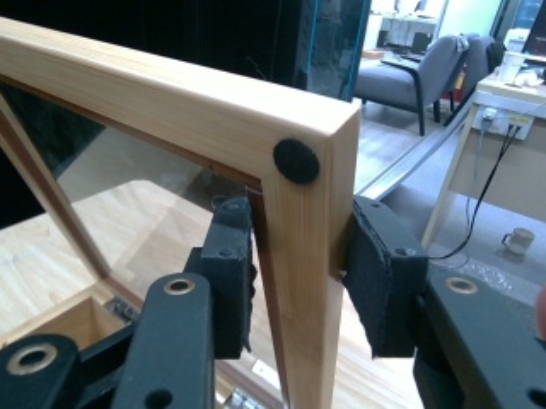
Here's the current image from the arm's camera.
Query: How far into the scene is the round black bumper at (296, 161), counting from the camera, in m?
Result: about 0.075 meters
